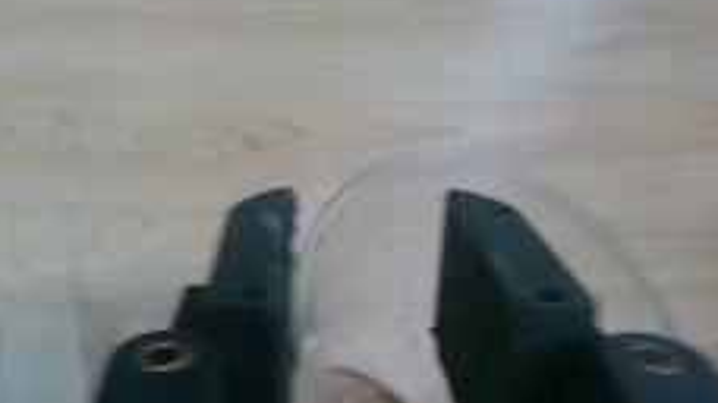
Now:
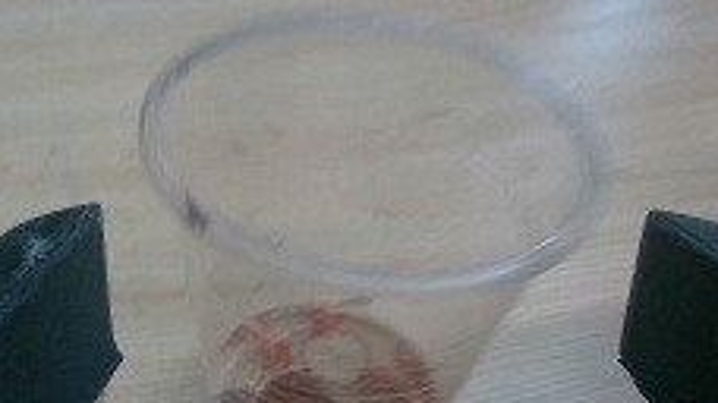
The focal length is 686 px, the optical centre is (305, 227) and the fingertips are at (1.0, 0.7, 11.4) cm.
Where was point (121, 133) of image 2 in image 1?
[134, 106]
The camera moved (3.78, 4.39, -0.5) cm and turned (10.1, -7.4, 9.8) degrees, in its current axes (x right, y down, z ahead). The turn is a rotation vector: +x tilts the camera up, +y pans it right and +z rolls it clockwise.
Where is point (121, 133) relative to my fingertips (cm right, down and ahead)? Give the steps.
Match in image 1: (134, 106)
Lens distortion: small
With the camera's turn undone = (134, 106) rotated by (-10.1, 7.4, -9.8) degrees = (220, 251)
Disparity in y = 251 − 133 = 118 px
Pixels from centre = 251 − 227 = 24 px
Depth = (focal length × move down − pixels from centre × move ahead) ÷ disparity = (686 × 4.39 − 24 × (-0.5)) ÷ 118 = (3011.54 − (-12)) ÷ 118 = 3023.54 ÷ 118 = 25.6 cm
Right of the camera = (x − centre x) × depth ÷ focal length = (121 − 305) × 25.6 ÷ 686 = -6.9 cm
Down from the camera = (y − centre y) × depth ÷ focal length = (133 − 227) × 25.6 ÷ 686 = -3.5 cm
From the fingertips = (right, down, depth) − fingertips = (-6.9, -3.5, 25.6) − (1.0, 0.7, 11.4) = (-7.9, -4.2, 14.2) cm
Between the fingers? no
